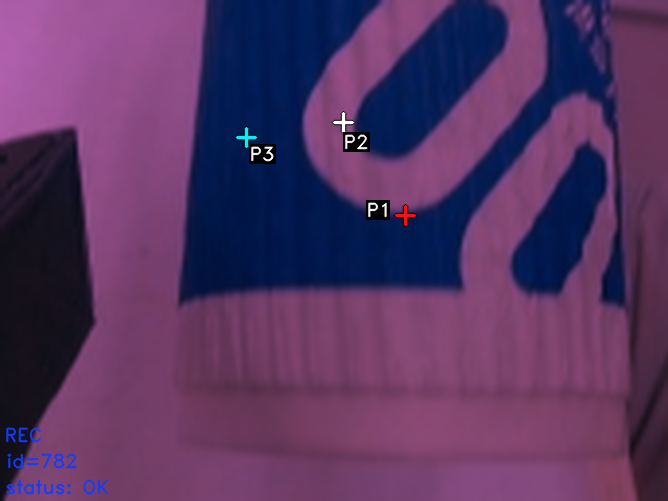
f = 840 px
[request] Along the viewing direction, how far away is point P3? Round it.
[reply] 9 cm
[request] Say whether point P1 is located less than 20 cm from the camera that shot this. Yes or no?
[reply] yes
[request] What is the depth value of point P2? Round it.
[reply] 9 cm
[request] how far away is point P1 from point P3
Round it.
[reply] 2 cm
